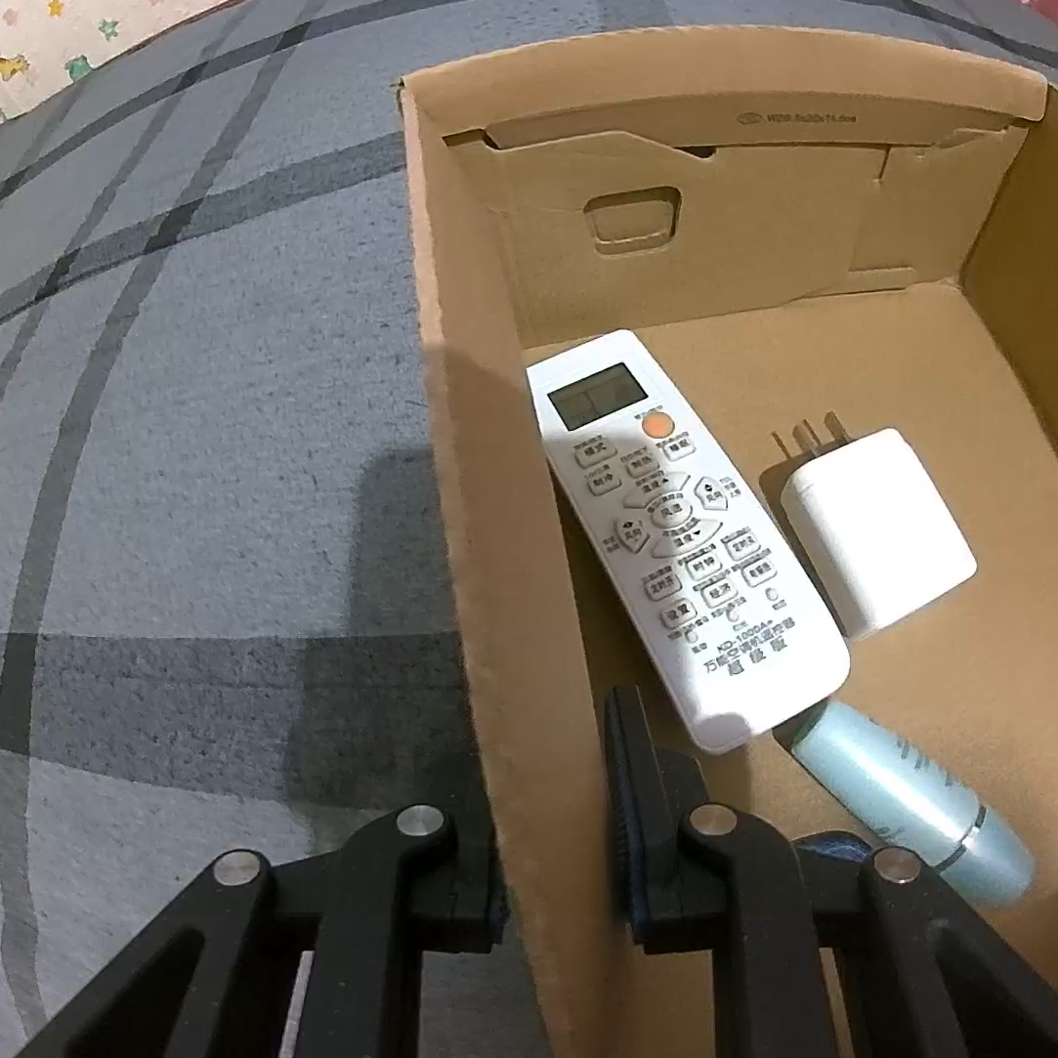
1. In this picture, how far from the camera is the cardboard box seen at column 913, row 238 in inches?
7.1 in
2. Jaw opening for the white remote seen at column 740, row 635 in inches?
1.8 in
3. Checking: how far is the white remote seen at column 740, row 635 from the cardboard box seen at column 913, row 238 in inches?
6.8 in
